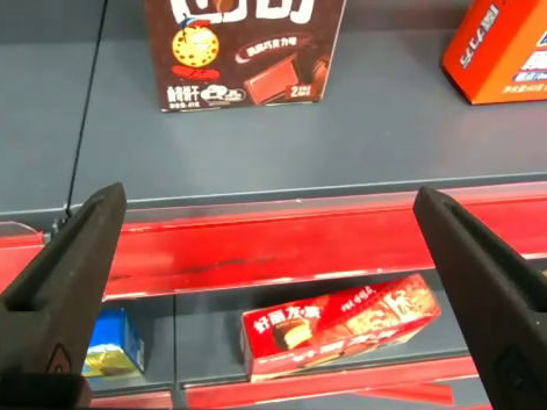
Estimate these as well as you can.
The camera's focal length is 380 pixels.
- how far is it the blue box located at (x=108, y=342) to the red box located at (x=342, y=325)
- Approximately 27.2cm.
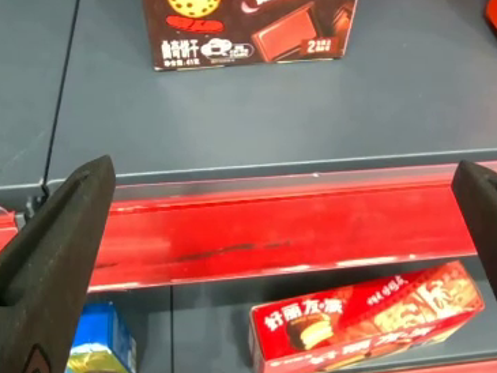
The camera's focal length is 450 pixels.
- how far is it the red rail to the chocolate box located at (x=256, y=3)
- Approximately 9.4cm.
